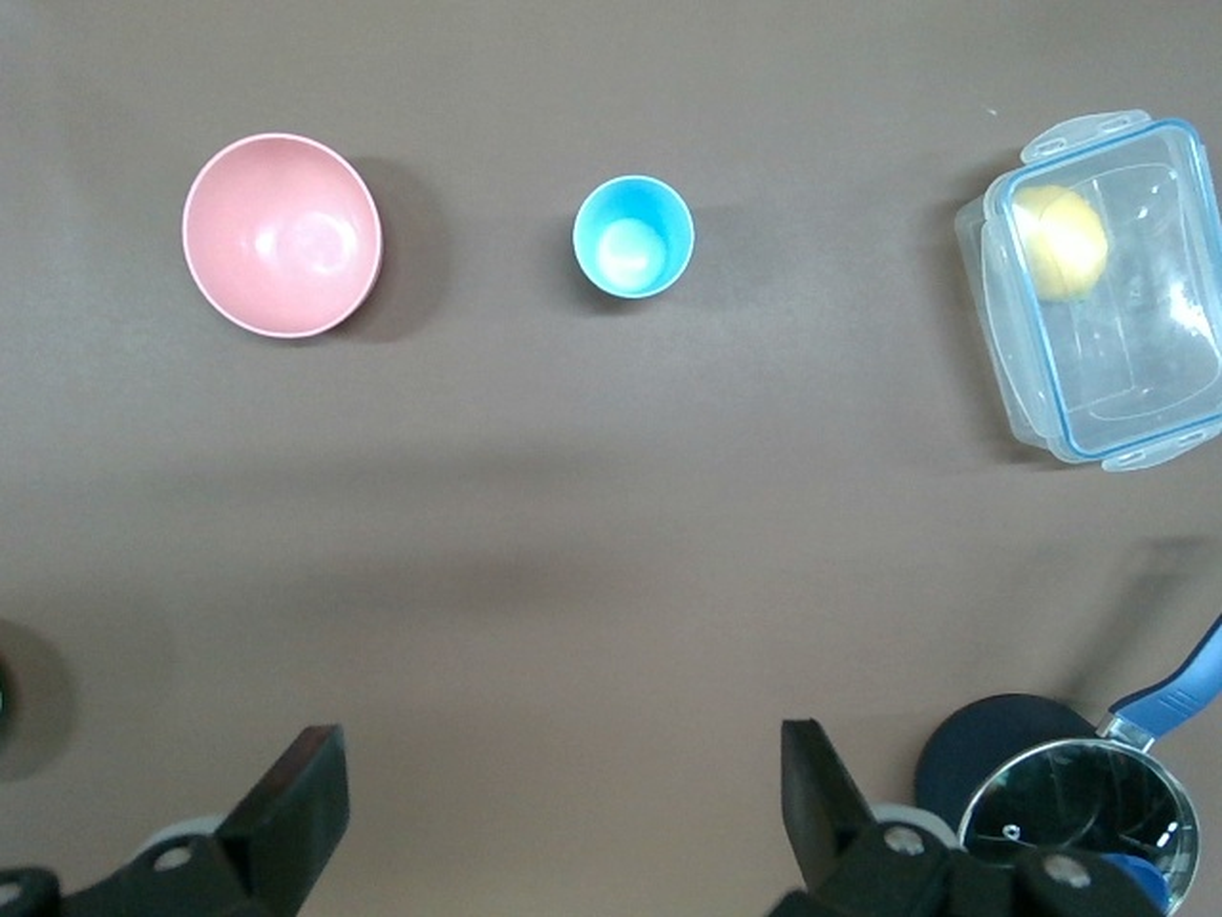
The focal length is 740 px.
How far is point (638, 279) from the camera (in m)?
0.55
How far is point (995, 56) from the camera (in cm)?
52.9
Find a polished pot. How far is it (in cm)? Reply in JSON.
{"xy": [1068, 814], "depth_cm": 55.9}
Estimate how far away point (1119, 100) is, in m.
0.53
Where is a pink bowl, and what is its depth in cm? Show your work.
Location: (281, 235)
Opposite edges: (282, 134), (282, 337)
Apparent span = 337 - 134 = 203 px
Physical span: about 13.7 cm
Distance from the camera = focal length * physical span / apparent span = 740 * 13.7 / 203 = 49.9 cm
